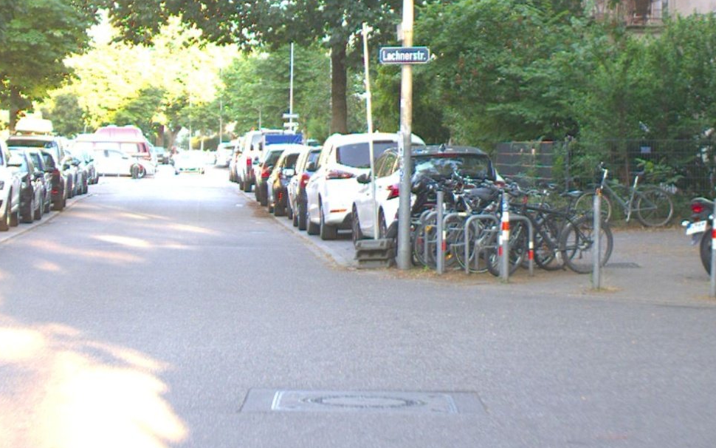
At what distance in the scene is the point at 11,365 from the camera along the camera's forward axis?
1610 cm

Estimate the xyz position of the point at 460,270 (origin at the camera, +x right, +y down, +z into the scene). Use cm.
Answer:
(118, 53, 2935)

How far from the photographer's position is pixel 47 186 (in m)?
47.5

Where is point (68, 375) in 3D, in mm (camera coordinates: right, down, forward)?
(-1760, 914, 15323)

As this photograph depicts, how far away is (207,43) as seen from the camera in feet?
183

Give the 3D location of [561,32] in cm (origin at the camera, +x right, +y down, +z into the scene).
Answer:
(390, -364, 4883)

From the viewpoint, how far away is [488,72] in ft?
155

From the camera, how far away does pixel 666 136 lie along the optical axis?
4309 centimetres

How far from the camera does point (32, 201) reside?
44.2 m

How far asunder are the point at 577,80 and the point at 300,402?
3437 cm

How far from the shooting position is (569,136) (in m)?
47.4

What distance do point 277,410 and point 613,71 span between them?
99.7 ft

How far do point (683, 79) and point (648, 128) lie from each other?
101 cm

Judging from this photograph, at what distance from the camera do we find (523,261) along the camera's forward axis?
2891 cm

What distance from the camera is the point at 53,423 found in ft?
41.4
